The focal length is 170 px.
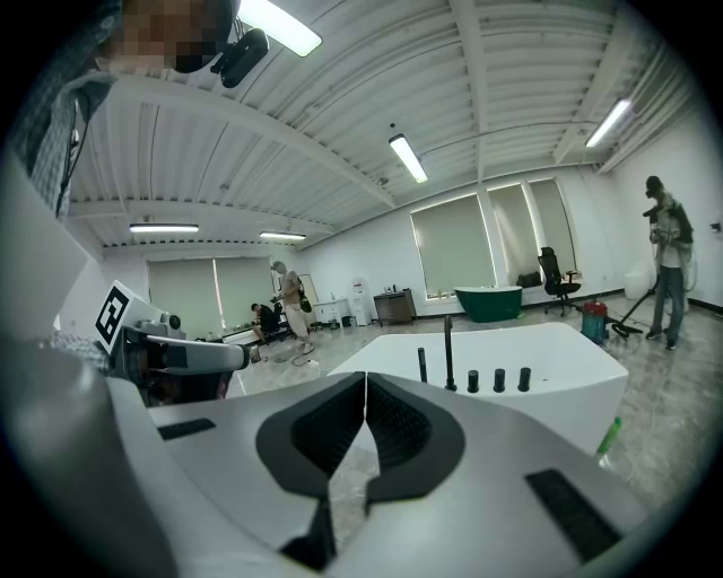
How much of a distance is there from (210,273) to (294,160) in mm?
3897

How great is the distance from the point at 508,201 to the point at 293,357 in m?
5.392

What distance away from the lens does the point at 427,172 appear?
2.811 m

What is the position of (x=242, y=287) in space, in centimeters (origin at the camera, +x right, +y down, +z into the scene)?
(-358.9, 4.7, 432.7)

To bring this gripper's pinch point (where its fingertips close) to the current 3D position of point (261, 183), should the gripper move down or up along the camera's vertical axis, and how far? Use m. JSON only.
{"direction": "up", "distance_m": 1.676}

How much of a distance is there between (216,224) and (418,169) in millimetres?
4085

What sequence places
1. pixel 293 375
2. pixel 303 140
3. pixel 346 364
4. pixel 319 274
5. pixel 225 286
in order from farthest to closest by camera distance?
1. pixel 319 274
2. pixel 225 286
3. pixel 293 375
4. pixel 303 140
5. pixel 346 364

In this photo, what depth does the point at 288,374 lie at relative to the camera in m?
2.218

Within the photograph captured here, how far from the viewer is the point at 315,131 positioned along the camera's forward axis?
1544mm

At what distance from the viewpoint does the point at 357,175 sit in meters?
2.445

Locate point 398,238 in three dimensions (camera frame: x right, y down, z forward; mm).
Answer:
(832, -1180, 4118)

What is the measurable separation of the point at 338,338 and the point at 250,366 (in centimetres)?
191.4

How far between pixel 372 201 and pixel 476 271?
113.22 inches

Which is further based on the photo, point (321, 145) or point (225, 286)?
point (225, 286)

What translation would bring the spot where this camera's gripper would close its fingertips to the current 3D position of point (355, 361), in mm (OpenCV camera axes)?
(-62, 488, 1033)

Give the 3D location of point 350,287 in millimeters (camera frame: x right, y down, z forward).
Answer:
(-420, 47, 4966)

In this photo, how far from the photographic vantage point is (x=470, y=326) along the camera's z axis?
276.4 centimetres

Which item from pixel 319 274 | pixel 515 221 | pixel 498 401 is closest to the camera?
pixel 498 401

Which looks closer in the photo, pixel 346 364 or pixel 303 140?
pixel 346 364

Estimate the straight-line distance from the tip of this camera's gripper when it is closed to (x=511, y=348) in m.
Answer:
1.252

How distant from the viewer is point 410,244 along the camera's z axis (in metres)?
3.988

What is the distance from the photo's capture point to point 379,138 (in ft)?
6.026

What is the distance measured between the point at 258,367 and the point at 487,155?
5.612 metres

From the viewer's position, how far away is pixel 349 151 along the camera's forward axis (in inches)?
79.93

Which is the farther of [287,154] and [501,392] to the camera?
[287,154]

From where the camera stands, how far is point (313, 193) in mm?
2924

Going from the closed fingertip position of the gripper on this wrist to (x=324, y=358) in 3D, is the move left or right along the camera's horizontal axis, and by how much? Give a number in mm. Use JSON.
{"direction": "left", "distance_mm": 671}
